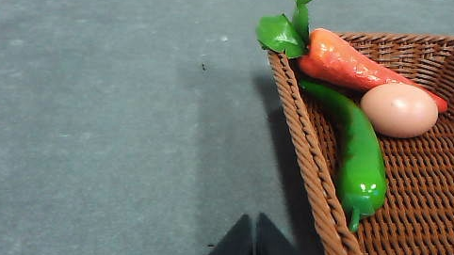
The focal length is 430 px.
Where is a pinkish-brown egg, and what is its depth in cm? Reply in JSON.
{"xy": [401, 110], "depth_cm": 33.0}
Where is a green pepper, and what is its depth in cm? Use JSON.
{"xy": [362, 183], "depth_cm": 25.8}
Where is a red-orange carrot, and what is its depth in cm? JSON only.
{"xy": [332, 60], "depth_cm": 35.6}
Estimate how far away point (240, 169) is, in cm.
32.7
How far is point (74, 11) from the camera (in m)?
0.588
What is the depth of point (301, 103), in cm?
28.9
